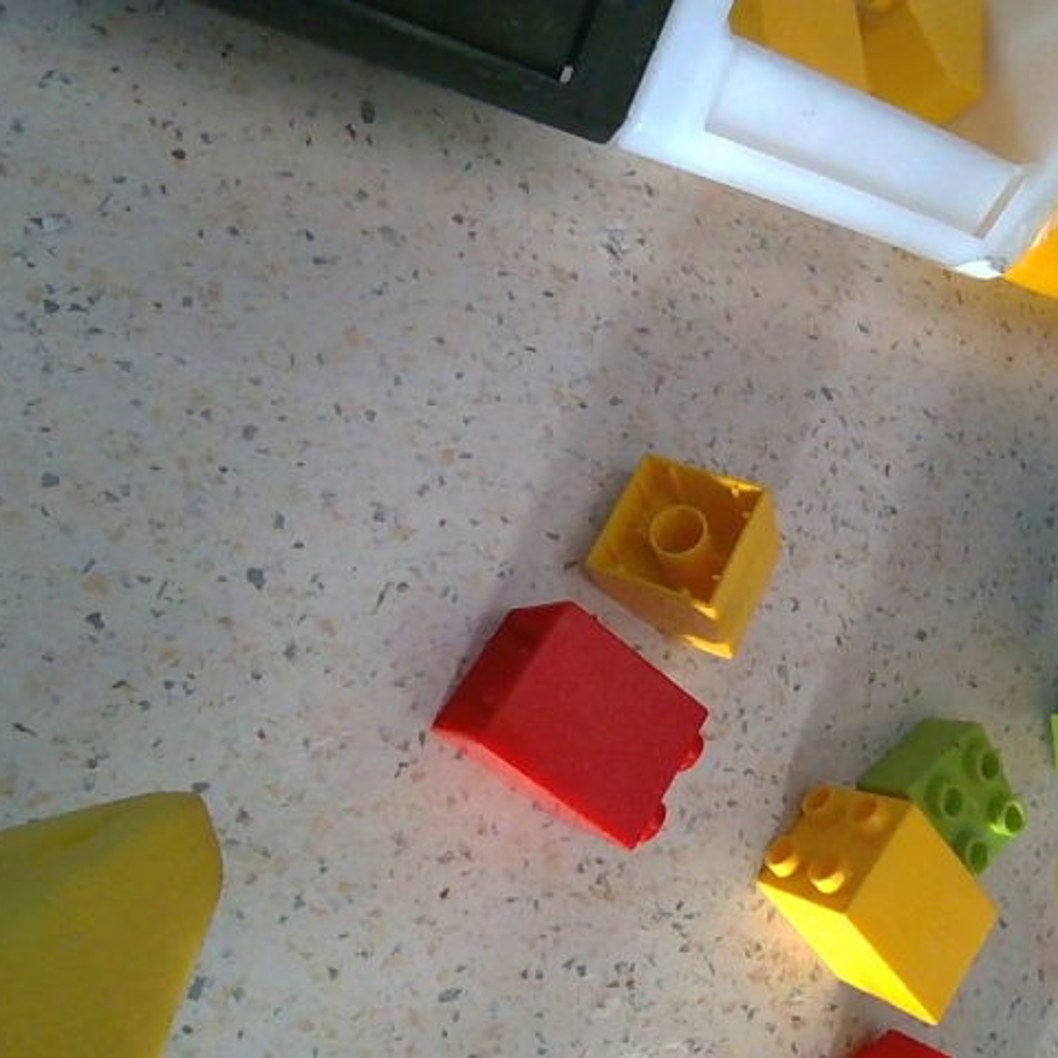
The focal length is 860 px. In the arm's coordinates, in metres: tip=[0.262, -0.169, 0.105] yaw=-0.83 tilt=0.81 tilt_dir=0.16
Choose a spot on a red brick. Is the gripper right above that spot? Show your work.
Red brick: at (571, 721)
Where the gripper would land: (406, 764)
Error right in the image ≈ 0.021 m
Error up in the image ≈ 0.010 m
Image right, in the arm's axes = (cos(yaw), sin(yaw)) = (cos(-0.83), sin(-0.83)) = (0.675, -0.738)
Image up, in the arm's axes = (-sin(yaw), cos(yaw)) = (0.738, 0.675)
Move = error right × image right + error up × image up = 0.021 × (0.675, -0.738) + 0.010 × (0.738, 0.675) = (0.022, -0.009) m
New position = tip + move = (0.262, -0.169) + (0.022, -0.009) = (0.284, -0.178) m
Distance to move = √(0.022² + (-0.009)²) = 0.024 m
Lined up (within 0.02 m)? 0.024 ≥ 0.02, so no
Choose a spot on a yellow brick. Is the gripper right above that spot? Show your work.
Yellow brick: at (684, 552)
Where the gripper would land: (406, 764)
Error right in the image ≈ 0.056 m
Error up in the image ≈ 0.046 m
Image right, in the arm's axes = (cos(yaw), sin(yaw)) = (cos(-0.83), sin(-0.83)) = (0.675, -0.738)
Image up, in the arm's axes = (-sin(yaw), cos(yaw)) = (0.738, 0.675)
Move = error right × image right + error up × image up = 0.056 × (0.675, -0.738) + 0.046 × (0.738, 0.675) = (0.072, -0.010) m
New position = tip + move = (0.262, -0.169) + (0.072, -0.010) = (0.334, -0.179) m
Distance to move = √(0.072² + (-0.010)²) = 0.073 m
Lined up (within 0.02 m)? 0.073 ≥ 0.02, so no
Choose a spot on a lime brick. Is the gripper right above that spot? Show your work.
Lime brick: at (951, 790)
Where the gripper would land: (406, 764)
Error right in the image ≈ 0.132 m
Error up in the image ≈ -0.010 m
Image right, in the arm's axes = (cos(yaw), sin(yaw)) = (cos(-0.83), sin(-0.83)) = (0.675, -0.738)
Image up, in the arm's axes = (-sin(yaw), cos(yaw)) = (0.738, 0.675)
Move = error right × image right + error up × image up = 0.132 × (0.675, -0.738) + (-0.010) × (0.738, 0.675) = (0.082, -0.104) m
New position = tip + move = (0.262, -0.169) + (0.082, -0.104) = (0.344, -0.273) m
Distance to move = √(0.082² + (-0.104)²) = 0.132 m
Lined up (within 0.02 m)? 0.132 ≥ 0.02, so no
